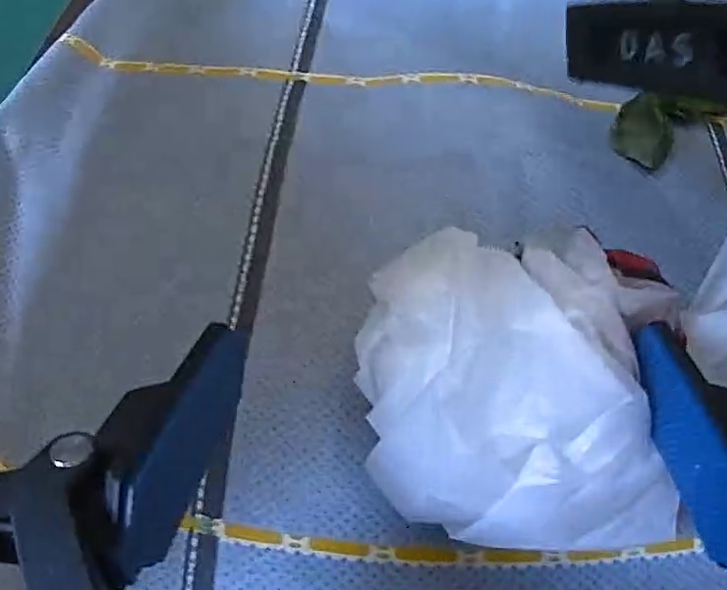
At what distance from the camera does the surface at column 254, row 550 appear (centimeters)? Depth: 13.3 centimeters.
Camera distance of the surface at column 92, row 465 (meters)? About 0.077 meters.
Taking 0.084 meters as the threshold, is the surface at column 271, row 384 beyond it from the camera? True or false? True.
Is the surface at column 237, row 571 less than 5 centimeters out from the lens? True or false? False.
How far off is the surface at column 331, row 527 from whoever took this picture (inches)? The depth is 5.4 inches.
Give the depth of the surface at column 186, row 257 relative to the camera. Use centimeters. 17.0 centimeters or so.
